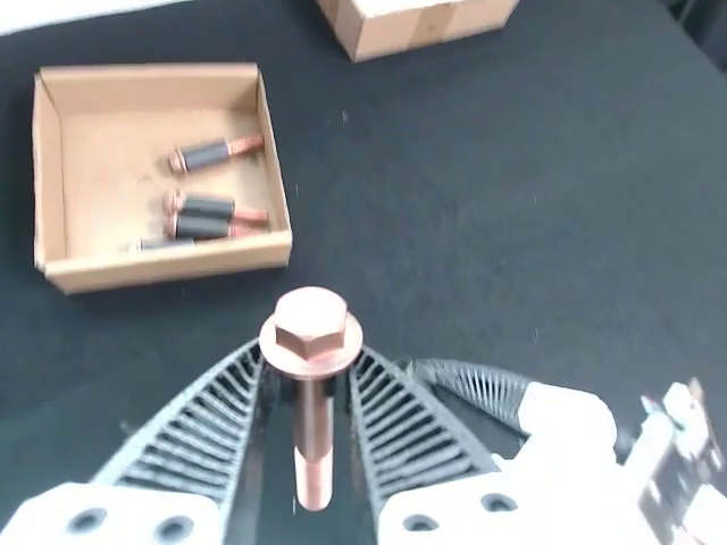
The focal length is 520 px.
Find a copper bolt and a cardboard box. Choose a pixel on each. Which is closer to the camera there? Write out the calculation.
Copper bolt: at (311, 340), depth ≈ 10.9 cm
Cardboard box: at (107, 122), depth ≈ 40.1 cm
Compare the depths: 10.9 < 40.1
Answer: copper bolt
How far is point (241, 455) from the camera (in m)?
0.088
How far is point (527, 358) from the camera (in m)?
0.404
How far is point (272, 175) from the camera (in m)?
0.402
